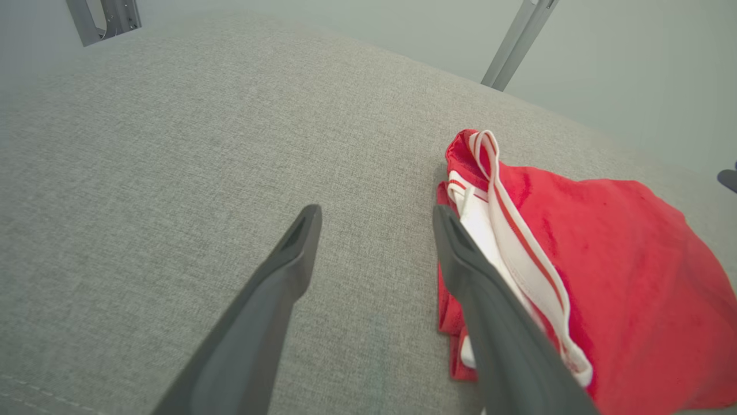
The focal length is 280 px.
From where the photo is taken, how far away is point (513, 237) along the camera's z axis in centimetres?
16.8

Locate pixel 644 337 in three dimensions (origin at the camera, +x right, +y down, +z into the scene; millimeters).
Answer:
(159, 83, 154)

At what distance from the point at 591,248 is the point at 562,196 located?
4.9 centimetres

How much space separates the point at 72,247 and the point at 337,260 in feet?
0.45

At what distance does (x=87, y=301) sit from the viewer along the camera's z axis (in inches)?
4.83

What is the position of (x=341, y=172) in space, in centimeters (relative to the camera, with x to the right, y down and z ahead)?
(-2.1, -1.6, 20.2)

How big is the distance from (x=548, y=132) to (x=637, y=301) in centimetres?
22.7

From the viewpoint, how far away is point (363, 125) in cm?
24.5

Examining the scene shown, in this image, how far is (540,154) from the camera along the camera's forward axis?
0.941 ft

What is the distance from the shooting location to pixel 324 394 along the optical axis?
4.89 inches

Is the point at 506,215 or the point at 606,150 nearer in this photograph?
the point at 506,215

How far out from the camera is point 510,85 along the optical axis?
738mm

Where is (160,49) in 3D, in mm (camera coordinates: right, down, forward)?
(-206, -143, 265)

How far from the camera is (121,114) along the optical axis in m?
0.19

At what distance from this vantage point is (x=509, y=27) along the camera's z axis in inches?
25.27

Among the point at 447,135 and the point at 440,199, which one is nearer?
the point at 440,199

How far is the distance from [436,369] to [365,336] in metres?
0.04

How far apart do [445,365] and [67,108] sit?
29.9cm

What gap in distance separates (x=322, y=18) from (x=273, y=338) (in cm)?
79.1

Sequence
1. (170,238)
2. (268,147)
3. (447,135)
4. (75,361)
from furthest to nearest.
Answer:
(447,135) → (268,147) → (170,238) → (75,361)

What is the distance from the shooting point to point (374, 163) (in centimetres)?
21.6

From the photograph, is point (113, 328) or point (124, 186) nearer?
point (113, 328)

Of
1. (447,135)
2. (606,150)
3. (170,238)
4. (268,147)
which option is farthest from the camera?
(606,150)
